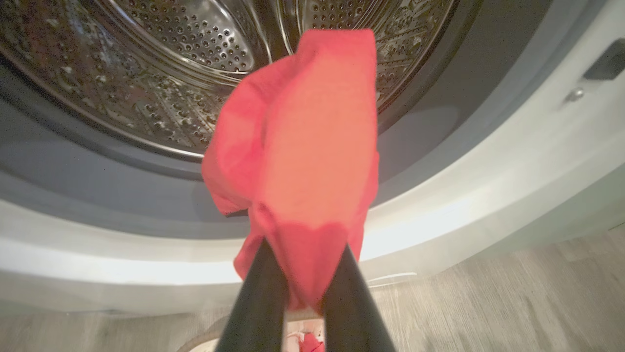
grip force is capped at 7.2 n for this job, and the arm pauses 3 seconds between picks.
What's the camera depth reading for pixel (420, 282)? 55.0 cm.
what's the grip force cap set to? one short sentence the grip force is capped at 7.2 n.
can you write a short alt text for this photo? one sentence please a gripper holds a red cloth in front of the open drum of a white washing machine.
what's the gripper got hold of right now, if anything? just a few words a bright red cloth
Compare the depth of the white washing machine at (488, 161) and pixel (548, 46). Which is farther? It would be the white washing machine at (488, 161).
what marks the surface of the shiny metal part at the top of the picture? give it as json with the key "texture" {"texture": "lots of small round holes"}
